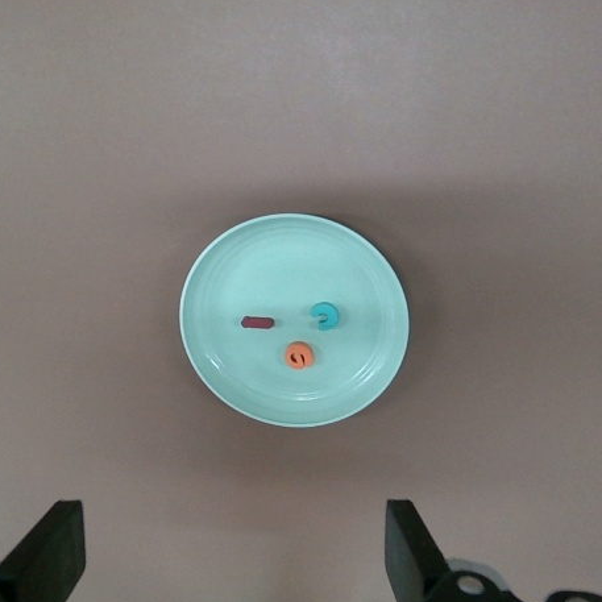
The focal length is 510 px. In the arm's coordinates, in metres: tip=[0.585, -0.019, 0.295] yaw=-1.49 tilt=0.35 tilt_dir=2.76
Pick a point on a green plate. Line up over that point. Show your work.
Green plate: at (281, 265)
Spot straight below the gripper: (311, 255)
Offset right in the picture ≈ -0.026 m
Offset up in the picture ≈ -0.010 m
Picture right, in the arm's axes = (cos(yaw), sin(yaw)) = (cos(-1.49), sin(-1.49)) = (0.081, -0.997)
Picture up, in the arm's axes = (-sin(yaw), cos(yaw)) = (0.997, 0.081)
Move = offset right · picture right + offset up · picture up = -0.026 · (0.081, -0.997) + (-0.010) · (0.997, 0.081) = (-0.012, 0.025) m
Goal = tip + move = (0.585, -0.019) + (-0.012, 0.025) = (0.573, 0.006) m
Distance to move = √((-0.012)² + 0.025²) = 0.028 m
Lined up before moving (within 0.02 m)? 0.028 ≥ 0.02, so no
